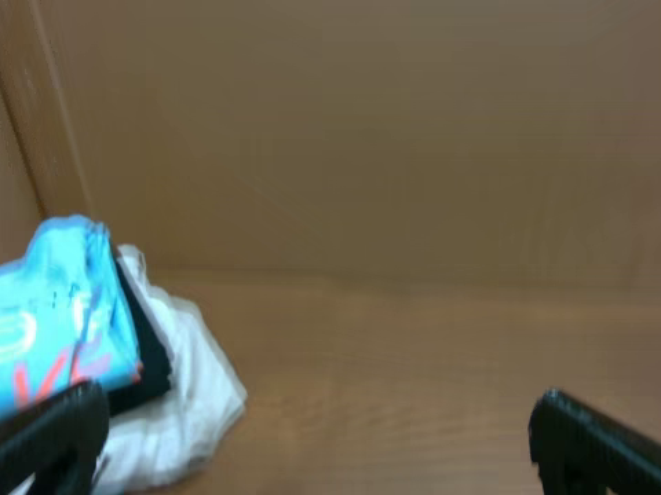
1. Give the depth of the surface at (317, 59) relative to the camera. (Unit: inches) Just the number.
21.9
2. Estimate the camera's range to the surface at (309, 114). (Unit: inches) Just the number.
23.1
3. Give me the range from the camera to the surface at (430, 83). (Unit: inches) Just the number.
21.7
4. Give me the range from the camera to the surface at (350, 242). (Unit: inches) Just the number.
26.0
5. Tell me by how much the surface at (358, 300) is farther from the camera than the surface at (460, 371). (Unit: inches) Just the number.
5.5
6. Now find how far the surface at (309, 114) is from the surface at (358, 300). (Unit: inches) Just the number.
10.6
7. Straight-line distance, the surface at (350, 242) to the surface at (317, 59)? (Unit: inches) Just the number.
10.0
8. I need the actual distance from the surface at (170, 250) to the surface at (430, 83), not the on-screen one. (Unit: inches) Just the number.
17.9
